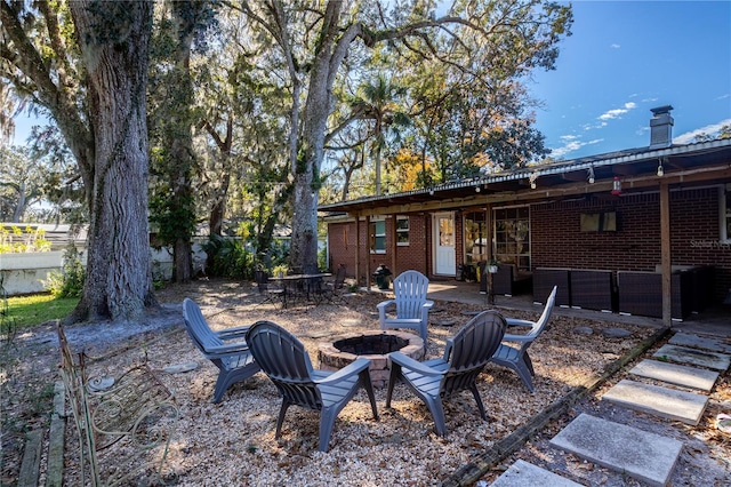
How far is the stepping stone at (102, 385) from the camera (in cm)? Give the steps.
Opposite edges: (87, 387), (114, 381)
Actual span ≈ 30.7 cm
Apparent span = √((114 - 87)² + (387 - 381)²) = 28 px
Focal length ≈ 380 px
Distance = focal length × actual span / apparent span = 380 × 30.7 / 28 = 416.6 cm
